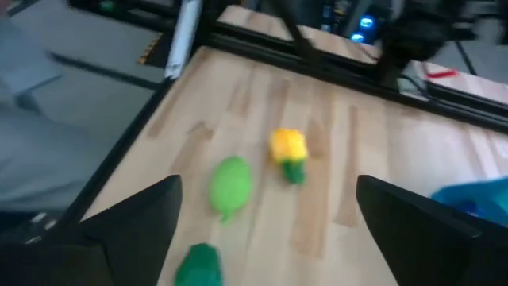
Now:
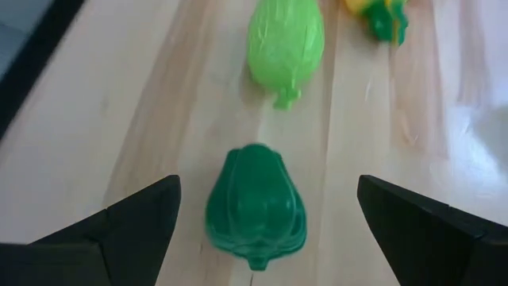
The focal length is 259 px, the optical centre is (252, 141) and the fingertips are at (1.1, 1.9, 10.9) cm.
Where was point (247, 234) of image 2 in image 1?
out of view
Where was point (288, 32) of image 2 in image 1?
[228, 185]
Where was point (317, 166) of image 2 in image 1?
[242, 257]
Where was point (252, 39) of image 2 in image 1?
[212, 185]
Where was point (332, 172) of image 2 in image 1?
[250, 262]
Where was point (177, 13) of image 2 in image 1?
[177, 159]
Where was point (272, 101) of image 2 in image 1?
[219, 218]
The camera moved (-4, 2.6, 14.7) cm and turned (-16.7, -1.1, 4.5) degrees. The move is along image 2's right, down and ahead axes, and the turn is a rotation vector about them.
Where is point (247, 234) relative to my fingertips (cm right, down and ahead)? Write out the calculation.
Same point in image 1: out of view, so can't triangulate
Depth ≈ 10.4 cm
Right of the camera = (x - centre x) * depth / focal length = (247 - 252) * 10.4 / 259 = -0.2 cm
Down from the camera = (y - centre y) * depth / focal length = (234 - 141) * 10.4 / 259 = 3.7 cm
From the fingertips = (right, down, depth) - fingertips = (-0.2, 3.7, 10.4) - (1.1, 1.9, 10.9) = (-1.3, 1.8, -0.5) cm
If I closed now, would that point be between the fingertips? maybe
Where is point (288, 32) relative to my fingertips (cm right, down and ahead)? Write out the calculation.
Same point in image 1: (228, 185)
Lens distortion: small
Corrected for the turn = (228, 185) rotated by (16.7, 1.1, -4.5) degrees = (234, 111)
Disparity in y = 111 - 32 = 79 px
Pixels from centre = 111 - 141 = -30 px
Depth = (focal length * move down - pixels from centre * move ahead) / disparity = (259 * 2.6 - (-30) * 14.7) / 79 = (673.4 - (-441)) / 79 = 1114.4 / 79 = 14.1 cm
Right of the camera = (x - centre x) * depth / focal length = (288 - 252) * 14.1 / 259 = 2.0 cm
Down from the camera = (y - centre y) * depth / focal length = (32 - 141) * 14.1 / 259 = -5.9 cm
From the fingertips = (right, down, depth) - fingertips = (2.0, -5.9, 14.1) - (1.1, 1.9, 10.9) = (0.9, -7.8, 3.2) cm
If I closed now, would that point be between the fingertips? no
